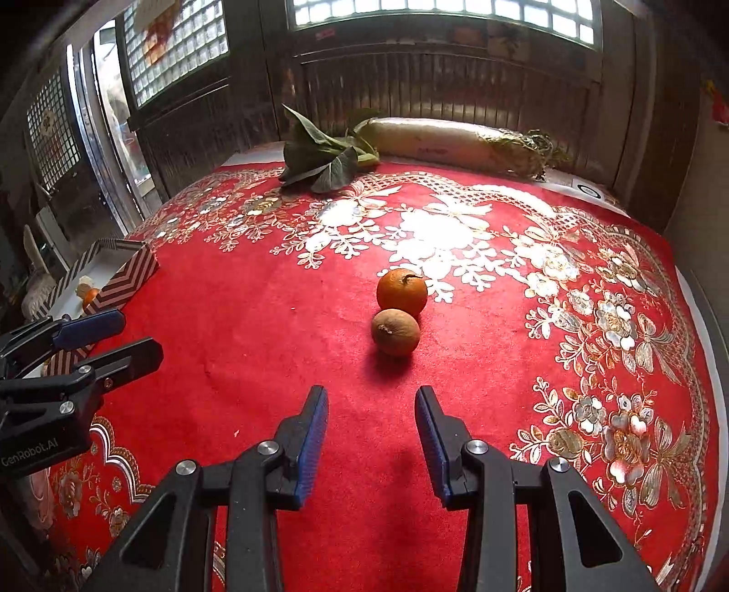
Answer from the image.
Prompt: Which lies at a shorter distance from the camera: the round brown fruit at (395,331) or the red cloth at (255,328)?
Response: the round brown fruit

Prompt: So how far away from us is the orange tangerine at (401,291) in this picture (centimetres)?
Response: about 16.4 cm

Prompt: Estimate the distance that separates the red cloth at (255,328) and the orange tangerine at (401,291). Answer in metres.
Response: about 0.104 m

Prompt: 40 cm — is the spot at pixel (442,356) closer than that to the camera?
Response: yes

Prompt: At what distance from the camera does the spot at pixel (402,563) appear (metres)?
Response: about 0.094 m

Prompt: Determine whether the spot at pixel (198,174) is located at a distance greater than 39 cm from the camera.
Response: yes

